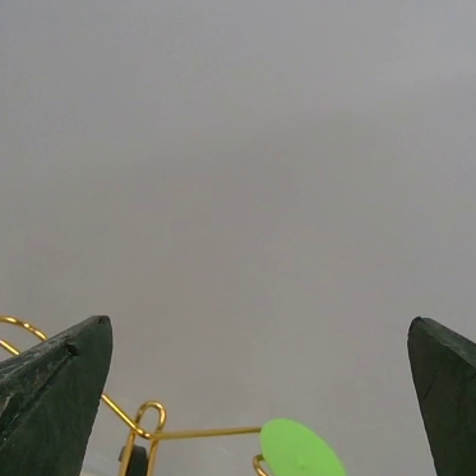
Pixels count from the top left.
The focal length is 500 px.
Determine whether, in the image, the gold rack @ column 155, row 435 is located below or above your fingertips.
Below

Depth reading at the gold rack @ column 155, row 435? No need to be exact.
About 312 mm

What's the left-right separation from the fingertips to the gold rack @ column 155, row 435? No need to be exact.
Left: 70 mm

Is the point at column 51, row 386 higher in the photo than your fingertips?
No

